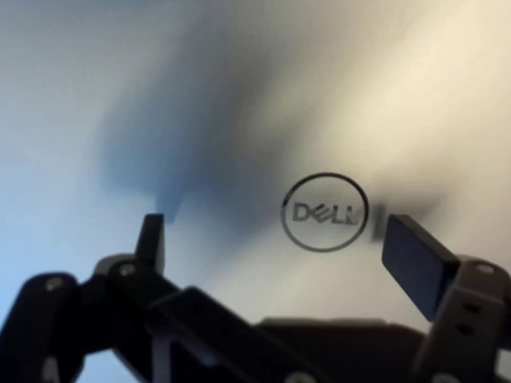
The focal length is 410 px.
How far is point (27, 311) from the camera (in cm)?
9.7
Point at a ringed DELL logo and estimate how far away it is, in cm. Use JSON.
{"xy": [325, 203], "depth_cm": 17.0}
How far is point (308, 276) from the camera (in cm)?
17.7
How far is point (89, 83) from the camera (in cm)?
16.5
